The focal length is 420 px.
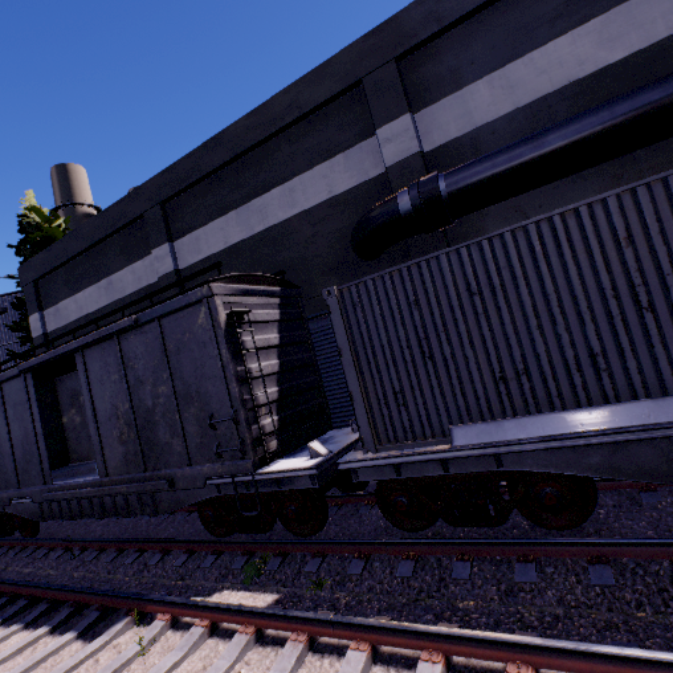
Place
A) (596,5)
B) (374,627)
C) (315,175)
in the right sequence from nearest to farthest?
(374,627) < (596,5) < (315,175)

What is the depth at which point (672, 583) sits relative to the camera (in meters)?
4.65

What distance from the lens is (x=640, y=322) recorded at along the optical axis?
16.6ft

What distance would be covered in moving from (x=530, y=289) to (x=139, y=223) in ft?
47.6

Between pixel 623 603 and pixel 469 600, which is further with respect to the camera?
pixel 469 600

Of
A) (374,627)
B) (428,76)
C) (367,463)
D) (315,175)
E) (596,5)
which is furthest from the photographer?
(315,175)

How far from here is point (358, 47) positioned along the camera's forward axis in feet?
36.0

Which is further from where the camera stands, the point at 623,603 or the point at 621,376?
the point at 621,376

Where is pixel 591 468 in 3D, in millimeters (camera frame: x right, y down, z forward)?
(2997, 1558, 5264)

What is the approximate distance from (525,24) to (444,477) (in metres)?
9.83

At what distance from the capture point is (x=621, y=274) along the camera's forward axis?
201 inches

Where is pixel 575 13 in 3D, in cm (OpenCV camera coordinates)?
(494, -673, 913)

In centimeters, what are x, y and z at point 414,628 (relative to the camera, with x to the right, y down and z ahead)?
(74, 286, 425)

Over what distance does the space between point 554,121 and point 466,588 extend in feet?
30.4

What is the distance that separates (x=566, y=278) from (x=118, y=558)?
10126mm

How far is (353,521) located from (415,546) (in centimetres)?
207

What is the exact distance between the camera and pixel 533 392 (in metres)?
5.57

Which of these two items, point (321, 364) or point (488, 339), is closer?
point (488, 339)

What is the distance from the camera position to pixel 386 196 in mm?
11179

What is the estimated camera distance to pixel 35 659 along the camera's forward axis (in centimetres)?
557

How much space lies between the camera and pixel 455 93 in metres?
10.3

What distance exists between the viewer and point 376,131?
1096cm

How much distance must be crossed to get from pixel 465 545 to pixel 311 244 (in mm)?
8742
